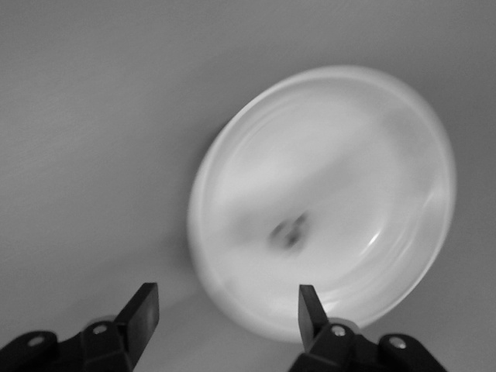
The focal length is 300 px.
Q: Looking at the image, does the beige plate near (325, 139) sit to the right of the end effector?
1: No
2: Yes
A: 2
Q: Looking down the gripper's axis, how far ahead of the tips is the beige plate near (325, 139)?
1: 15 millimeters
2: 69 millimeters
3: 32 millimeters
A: 2
